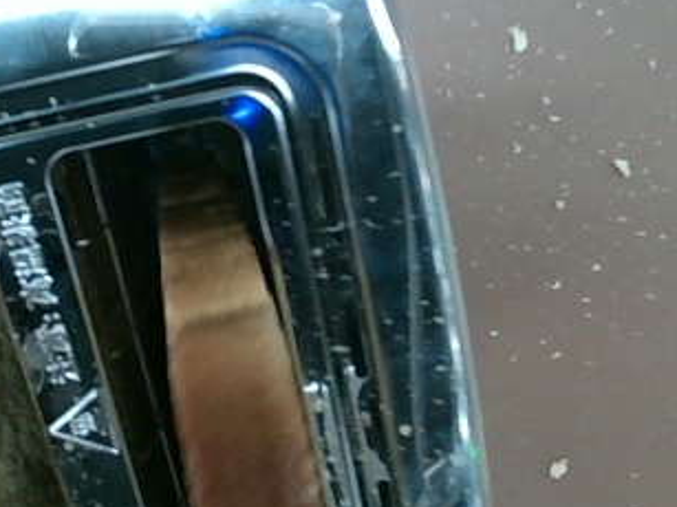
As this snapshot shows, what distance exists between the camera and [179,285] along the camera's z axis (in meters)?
0.143

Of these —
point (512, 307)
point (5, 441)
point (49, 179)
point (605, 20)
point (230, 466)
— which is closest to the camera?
point (230, 466)

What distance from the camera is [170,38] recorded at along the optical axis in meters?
0.144

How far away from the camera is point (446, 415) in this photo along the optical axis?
170 mm

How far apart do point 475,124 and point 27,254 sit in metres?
0.221

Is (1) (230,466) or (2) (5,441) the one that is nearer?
(1) (230,466)

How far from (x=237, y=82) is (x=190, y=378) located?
5.2 centimetres

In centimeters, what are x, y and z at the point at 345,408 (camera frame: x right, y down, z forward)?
(0.1, 3.1, 16.7)

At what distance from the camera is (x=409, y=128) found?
0.510 feet

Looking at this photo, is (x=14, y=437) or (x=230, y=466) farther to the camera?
(x=14, y=437)

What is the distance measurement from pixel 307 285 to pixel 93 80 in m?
0.053

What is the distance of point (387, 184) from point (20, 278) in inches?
2.74

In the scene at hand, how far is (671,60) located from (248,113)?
241 mm

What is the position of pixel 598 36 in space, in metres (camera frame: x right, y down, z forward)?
(0.097, -0.082, 0.334)

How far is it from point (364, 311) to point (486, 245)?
0.650ft

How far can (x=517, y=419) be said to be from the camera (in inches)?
14.76

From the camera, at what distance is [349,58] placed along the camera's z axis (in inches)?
5.88

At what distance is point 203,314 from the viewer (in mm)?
137

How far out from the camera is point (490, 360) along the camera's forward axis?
366mm

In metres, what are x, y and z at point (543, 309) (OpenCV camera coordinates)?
(0.084, 0.024, 0.362)

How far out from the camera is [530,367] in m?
0.369

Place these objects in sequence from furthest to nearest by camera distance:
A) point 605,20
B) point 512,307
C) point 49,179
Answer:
1. point 512,307
2. point 605,20
3. point 49,179

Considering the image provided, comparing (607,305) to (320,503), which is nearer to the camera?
(320,503)
